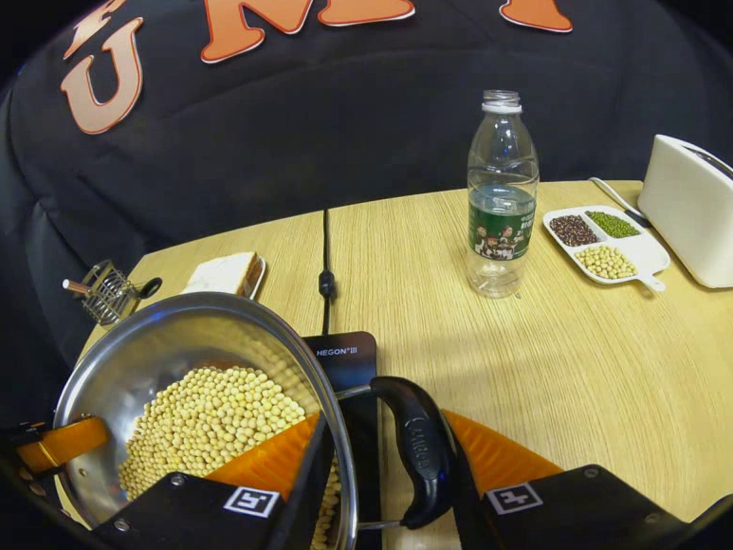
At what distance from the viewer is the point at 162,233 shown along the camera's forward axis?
558 millimetres

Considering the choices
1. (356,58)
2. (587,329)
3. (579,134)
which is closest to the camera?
(587,329)

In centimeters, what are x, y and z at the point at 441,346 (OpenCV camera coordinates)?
(6.8, 7.4, 26.3)

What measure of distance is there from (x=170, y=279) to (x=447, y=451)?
0.52m

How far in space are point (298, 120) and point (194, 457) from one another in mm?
525

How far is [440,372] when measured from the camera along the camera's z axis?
0.799ft

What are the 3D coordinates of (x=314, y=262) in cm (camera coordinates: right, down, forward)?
(-6.9, -1.9, 39.9)

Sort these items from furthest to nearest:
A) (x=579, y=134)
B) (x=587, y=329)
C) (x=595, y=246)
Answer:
(x=579, y=134)
(x=595, y=246)
(x=587, y=329)

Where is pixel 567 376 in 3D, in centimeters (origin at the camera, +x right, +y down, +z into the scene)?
(17.2, 9.8, 20.5)

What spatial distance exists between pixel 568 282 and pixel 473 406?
192 mm

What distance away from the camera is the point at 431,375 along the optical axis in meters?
0.24

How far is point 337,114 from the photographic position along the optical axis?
17.22 inches

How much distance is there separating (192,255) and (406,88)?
1.622ft

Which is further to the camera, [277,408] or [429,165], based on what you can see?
[429,165]

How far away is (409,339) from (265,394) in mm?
145

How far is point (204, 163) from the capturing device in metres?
0.46

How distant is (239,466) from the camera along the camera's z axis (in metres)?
0.08

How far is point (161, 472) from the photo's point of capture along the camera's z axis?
0.14 m

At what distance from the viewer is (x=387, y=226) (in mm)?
436

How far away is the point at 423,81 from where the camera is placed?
397 mm

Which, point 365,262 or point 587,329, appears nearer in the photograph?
point 587,329

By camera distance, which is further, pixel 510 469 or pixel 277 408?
pixel 277 408

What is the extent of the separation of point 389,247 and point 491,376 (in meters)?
0.23
